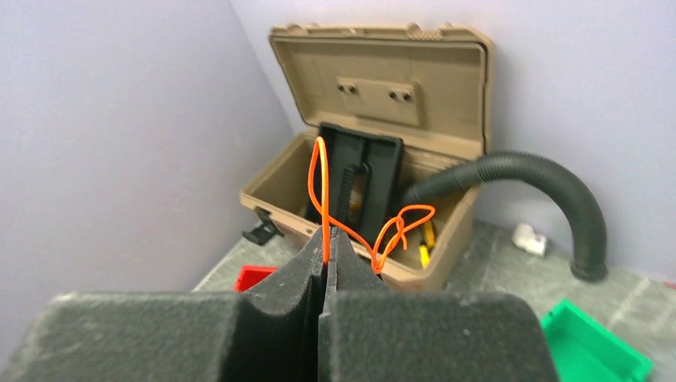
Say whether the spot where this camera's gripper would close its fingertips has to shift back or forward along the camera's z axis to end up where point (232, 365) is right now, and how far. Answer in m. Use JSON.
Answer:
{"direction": "back", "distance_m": 0.116}

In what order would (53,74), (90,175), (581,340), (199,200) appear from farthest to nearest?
(199,200) → (90,175) → (53,74) → (581,340)

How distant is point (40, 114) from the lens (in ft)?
1.819

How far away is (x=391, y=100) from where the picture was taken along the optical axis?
639 millimetres

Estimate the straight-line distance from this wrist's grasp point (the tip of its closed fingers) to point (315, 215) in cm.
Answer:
65.2

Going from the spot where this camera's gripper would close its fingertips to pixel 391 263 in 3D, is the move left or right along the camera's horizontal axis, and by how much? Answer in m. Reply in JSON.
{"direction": "right", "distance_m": 0.077}

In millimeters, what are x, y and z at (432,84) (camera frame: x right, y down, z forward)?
(148, -176, 579)

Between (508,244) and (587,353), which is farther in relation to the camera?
(508,244)

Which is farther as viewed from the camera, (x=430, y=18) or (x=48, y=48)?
(x=48, y=48)

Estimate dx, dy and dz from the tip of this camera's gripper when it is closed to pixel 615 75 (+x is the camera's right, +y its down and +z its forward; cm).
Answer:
(32.6, -15.4, 25.5)

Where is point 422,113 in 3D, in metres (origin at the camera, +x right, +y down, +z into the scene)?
(0.143, -0.140, 0.636)

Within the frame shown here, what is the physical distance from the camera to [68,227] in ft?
2.048

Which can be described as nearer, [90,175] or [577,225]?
[577,225]

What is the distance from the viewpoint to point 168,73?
687 mm

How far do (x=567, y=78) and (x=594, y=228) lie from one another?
0.775ft

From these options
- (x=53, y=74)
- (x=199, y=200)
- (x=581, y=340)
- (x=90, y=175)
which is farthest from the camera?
(x=199, y=200)

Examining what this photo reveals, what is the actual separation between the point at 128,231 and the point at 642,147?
2.901ft

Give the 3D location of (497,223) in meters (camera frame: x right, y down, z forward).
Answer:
(0.319, 0.070, 0.715)

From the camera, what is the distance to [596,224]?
0.514m

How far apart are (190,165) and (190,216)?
12.3cm

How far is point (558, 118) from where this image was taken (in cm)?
48.4

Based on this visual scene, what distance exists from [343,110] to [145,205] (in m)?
0.469

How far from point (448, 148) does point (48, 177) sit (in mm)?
701

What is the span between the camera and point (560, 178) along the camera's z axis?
1.611ft

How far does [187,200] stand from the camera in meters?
0.793

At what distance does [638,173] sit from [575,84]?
0.157 m

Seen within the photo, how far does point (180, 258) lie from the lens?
0.817 meters
